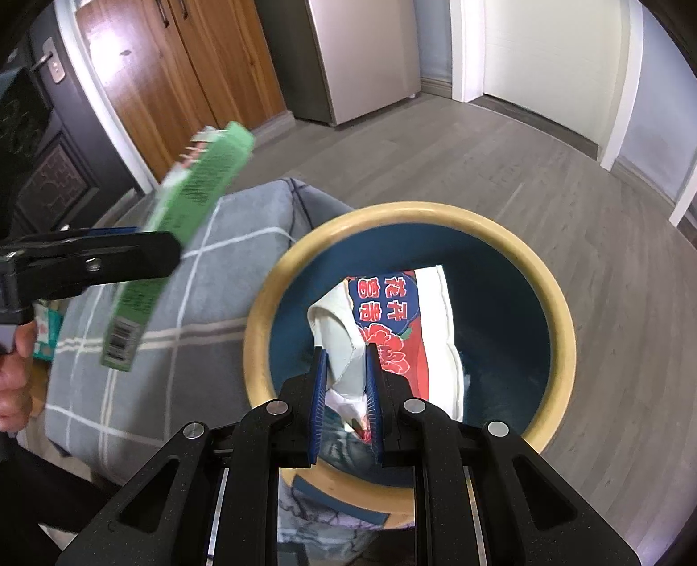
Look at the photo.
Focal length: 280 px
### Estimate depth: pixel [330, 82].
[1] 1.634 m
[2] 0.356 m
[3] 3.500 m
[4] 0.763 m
[4]

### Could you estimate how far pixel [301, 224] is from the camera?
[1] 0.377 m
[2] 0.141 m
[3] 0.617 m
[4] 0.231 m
[1]

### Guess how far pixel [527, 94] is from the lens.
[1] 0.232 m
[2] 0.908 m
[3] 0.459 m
[2]

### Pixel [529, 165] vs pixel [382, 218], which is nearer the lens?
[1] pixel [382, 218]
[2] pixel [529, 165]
[1]

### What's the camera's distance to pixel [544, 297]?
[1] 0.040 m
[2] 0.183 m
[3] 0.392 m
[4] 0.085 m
[2]

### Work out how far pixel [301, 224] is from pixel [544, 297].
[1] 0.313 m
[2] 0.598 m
[1]

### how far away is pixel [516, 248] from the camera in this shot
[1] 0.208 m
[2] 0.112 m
[1]

